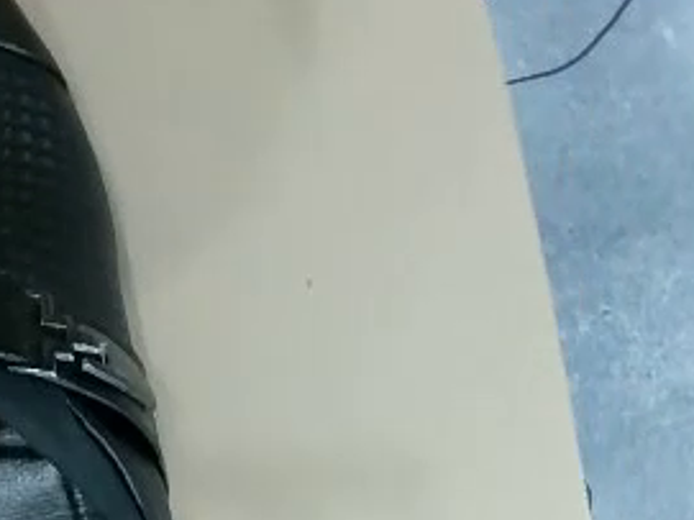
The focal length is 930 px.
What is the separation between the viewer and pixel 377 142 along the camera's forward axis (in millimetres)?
293

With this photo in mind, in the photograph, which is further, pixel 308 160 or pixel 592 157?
pixel 592 157

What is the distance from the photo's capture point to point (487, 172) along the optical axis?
0.993 feet

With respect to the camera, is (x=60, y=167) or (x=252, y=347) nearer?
(x=60, y=167)

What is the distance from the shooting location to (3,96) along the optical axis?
0.219m

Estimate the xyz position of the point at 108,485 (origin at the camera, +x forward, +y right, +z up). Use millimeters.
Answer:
(190, -51, -48)

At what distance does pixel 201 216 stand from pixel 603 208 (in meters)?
1.134

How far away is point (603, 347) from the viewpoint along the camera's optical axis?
4.358 ft

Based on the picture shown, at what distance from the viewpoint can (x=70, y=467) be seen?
0.181 metres

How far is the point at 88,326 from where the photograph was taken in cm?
20.4

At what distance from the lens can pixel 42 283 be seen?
8.03 inches

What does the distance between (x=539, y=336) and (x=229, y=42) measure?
139mm

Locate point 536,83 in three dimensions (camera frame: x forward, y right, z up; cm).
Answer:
(130.5, 27.1, 25.5)

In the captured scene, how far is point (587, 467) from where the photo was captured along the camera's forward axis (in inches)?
51.90

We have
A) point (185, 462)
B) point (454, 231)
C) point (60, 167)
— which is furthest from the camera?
point (454, 231)

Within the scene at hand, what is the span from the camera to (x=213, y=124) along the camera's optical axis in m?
0.280

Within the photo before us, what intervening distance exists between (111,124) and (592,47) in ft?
3.862

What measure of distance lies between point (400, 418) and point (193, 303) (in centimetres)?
7.6

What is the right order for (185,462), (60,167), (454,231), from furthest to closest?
1. (454,231)
2. (185,462)
3. (60,167)

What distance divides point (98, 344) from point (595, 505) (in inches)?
49.01

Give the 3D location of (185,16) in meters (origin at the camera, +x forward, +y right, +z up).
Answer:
(0.277, -0.048, 0.075)

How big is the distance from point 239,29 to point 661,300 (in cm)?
119.5

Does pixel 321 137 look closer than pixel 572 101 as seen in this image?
Yes
